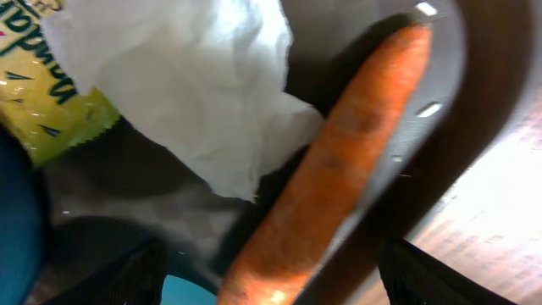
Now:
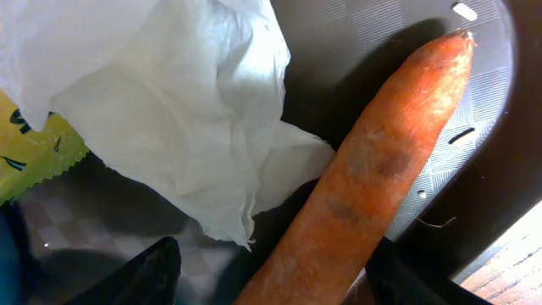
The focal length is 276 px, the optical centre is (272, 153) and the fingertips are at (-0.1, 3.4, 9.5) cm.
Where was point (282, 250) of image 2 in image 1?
[281, 202]
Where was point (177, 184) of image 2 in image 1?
[194, 146]
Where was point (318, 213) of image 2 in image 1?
[311, 167]
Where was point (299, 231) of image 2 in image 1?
[296, 183]
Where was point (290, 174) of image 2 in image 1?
[290, 137]
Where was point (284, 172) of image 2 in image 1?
[284, 137]
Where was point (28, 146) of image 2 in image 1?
[63, 115]
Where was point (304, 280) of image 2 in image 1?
[299, 222]
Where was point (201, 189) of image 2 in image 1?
[214, 151]
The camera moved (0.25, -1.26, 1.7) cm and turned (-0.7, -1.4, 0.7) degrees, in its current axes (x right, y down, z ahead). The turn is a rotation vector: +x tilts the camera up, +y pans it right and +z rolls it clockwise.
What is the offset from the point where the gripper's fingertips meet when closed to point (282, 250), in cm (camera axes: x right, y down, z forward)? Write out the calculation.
Same point in image 1: (281, 202)
Lens distortion: small
Without the rotation = (281, 202) rotated by (0.7, 1.4, -0.7) degrees = (288, 198)
Disparity in y = 198 - 250 = -52 px
Pixels from centre = 198 - 153 = 45 px
Depth = (focal length * move down - pixels from centre * move ahead) / disparity = (276 * (-1.26) - 45 * 1.7) / (-52) = (-347.76 - 76.5) / (-52) = -424.26 / (-52) = 8.2 cm
Right of the camera = (x - centre x) * depth / focal length = (282 - 272) * 8.2 / 276 = 0.3 cm
Down from the camera = (y - centre y) * depth / focal length = (250 - 153) * 8.2 / 276 = 2.9 cm
From the fingertips = (right, down, depth) - fingertips = (0.3, 2.9, 8.2) - (-0.1, 3.4, 9.5) = (0.4, -0.5, -1.3) cm
Would the fingertips close on that exact spot? maybe
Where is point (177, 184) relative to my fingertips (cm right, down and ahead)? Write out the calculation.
Same point in image 1: (194, 146)
Lens distortion: small
Without the rotation = (194, 146) rotated by (0.7, 1.4, -0.7) degrees = (201, 144)
Disparity in y = 144 - 184 = -40 px
Pixels from centre = 144 - 153 = -9 px
Depth = (focal length * move down - pixels from centre * move ahead) / disparity = (276 * (-1.26) - (-9) * 1.7) / (-40) = (-347.76 - (-15.3)) / (-40) = -332.46 / (-40) = 8.3 cm
Right of the camera = (x - centre x) * depth / focal length = (177 - 272) * 8.3 / 276 = -2.9 cm
Down from the camera = (y - centre y) * depth / focal length = (184 - 153) * 8.3 / 276 = 0.9 cm
From the fingertips = (right, down, depth) - fingertips = (-2.9, 0.9, 8.3) - (-0.1, 3.4, 9.5) = (-2.8, -2.5, -1.2) cm
Would the fingertips close on that exact spot? no
